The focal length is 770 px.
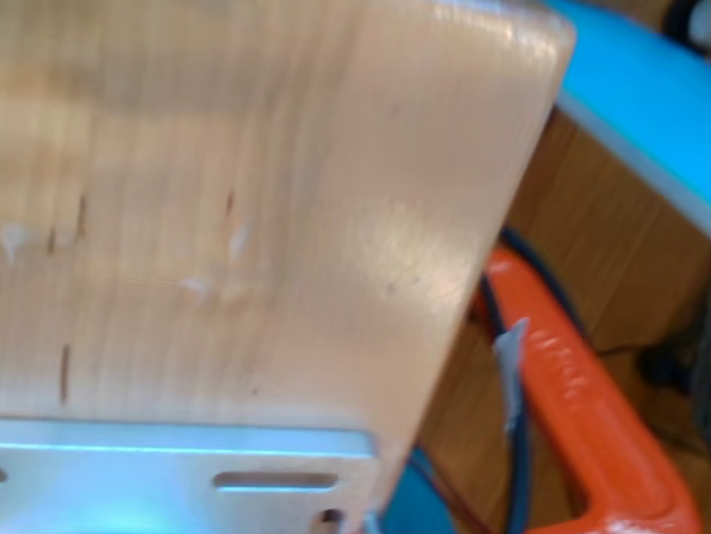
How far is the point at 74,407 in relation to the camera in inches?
6.59

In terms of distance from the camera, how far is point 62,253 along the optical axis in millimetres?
148

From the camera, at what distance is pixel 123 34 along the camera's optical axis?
0.131 metres

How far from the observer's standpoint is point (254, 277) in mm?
161

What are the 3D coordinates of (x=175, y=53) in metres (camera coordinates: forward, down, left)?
(0.135, -0.037, 0.031)

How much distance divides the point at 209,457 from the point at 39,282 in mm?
56

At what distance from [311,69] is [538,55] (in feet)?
0.145

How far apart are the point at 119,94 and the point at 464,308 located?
0.290 feet

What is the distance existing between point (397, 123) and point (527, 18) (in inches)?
1.23

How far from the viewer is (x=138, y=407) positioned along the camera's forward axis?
0.171 metres

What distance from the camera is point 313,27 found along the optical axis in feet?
0.451

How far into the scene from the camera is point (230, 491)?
18.5 centimetres

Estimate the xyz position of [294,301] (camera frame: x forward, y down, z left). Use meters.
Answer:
(0.166, 0.007, 0.013)

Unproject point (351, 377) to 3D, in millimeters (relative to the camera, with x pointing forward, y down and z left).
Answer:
(181, 26, 1)

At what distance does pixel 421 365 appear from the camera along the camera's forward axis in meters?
0.184

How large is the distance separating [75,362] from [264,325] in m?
0.040

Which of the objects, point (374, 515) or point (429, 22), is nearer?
point (429, 22)

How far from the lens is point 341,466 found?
187 millimetres

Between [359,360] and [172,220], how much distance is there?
56 millimetres

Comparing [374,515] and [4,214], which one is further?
[374,515]
